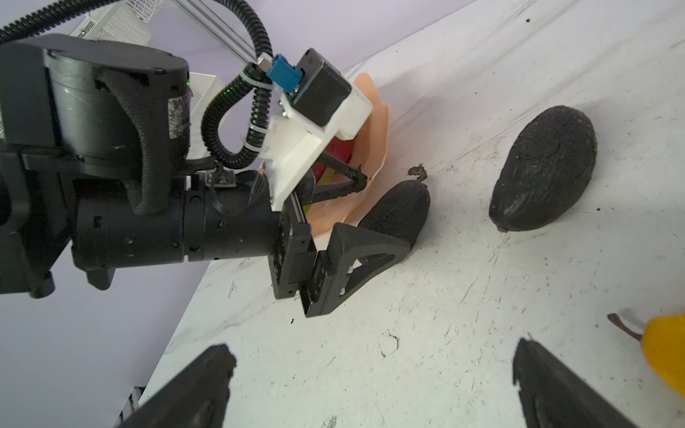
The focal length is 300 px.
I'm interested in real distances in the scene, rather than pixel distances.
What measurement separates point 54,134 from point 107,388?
66.9 cm

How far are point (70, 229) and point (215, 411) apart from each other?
15.5cm

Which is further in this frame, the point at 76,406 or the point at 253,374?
the point at 76,406

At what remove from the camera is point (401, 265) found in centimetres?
30.3

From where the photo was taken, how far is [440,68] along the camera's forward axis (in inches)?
15.98

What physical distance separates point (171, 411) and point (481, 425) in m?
0.195

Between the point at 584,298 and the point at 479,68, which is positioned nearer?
the point at 584,298

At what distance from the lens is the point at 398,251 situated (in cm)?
24.9

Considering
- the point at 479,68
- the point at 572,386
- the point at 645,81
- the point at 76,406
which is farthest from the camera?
the point at 76,406

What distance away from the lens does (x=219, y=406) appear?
100 millimetres

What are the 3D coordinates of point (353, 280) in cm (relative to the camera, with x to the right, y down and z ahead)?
(1.0, 4.8, 24.3)

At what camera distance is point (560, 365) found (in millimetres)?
77

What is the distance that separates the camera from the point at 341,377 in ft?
0.982

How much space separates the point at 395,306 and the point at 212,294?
0.453 metres

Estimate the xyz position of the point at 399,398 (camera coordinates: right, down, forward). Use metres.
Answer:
(0.046, 0.135, 0.247)

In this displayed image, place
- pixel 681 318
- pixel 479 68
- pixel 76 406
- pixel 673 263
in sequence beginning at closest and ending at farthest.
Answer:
pixel 681 318
pixel 673 263
pixel 479 68
pixel 76 406

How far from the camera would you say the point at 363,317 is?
312 mm

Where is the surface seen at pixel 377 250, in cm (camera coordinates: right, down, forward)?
(2.8, 2.5, 23.1)

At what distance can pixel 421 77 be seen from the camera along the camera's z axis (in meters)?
0.431

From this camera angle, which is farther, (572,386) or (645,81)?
(645,81)

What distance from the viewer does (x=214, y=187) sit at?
0.208 meters

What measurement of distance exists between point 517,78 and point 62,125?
1.189 ft

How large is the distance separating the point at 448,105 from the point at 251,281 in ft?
1.318
